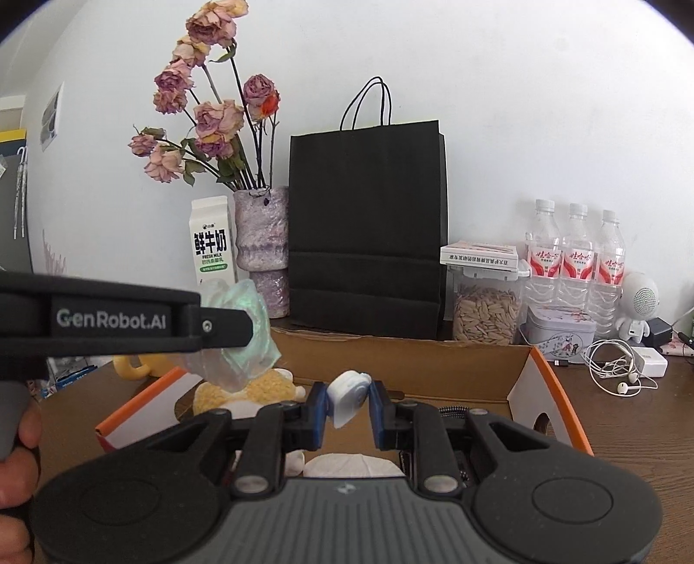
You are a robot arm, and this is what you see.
Tell me the distance from the camera to the point at (328, 195). I need it in inches. Use a full sentence. The depth of the point at (328, 195) is 18.7 inches.
please estimate depth for the point at (291, 96)
I need it in inches. Use a full sentence. The point at (291, 96) has a depth from the camera of 21.2 inches.
what's the real distance the point at (337, 110) to the point at (291, 96)
I need it in inches. Use a full sentence. A straight line from the point at (337, 110) to the point at (291, 96) would be 4.5 inches long.
